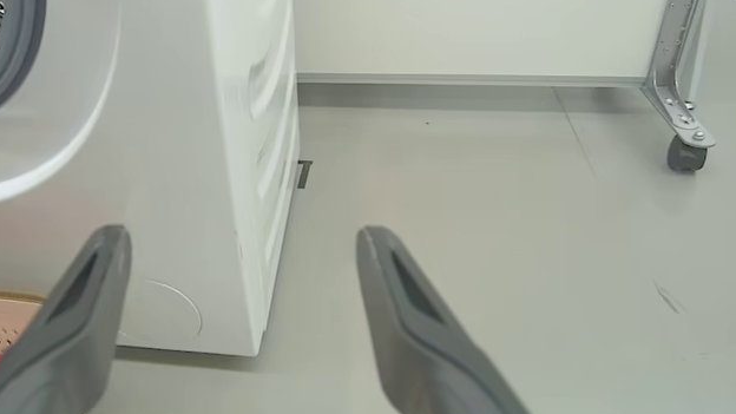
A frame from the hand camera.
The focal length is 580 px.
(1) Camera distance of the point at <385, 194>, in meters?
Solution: I'd say 0.921 m.
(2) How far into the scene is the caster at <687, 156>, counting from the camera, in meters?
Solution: That's 0.959 m.
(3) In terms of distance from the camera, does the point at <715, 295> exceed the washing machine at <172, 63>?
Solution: yes
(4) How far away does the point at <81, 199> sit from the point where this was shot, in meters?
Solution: The point at <81, 199> sits about 0.467 m away.
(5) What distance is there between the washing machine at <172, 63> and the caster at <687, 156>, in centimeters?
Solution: Just about 80.5 cm.
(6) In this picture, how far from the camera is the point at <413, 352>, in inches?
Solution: The point at <413, 352> sits about 3.4 in away.
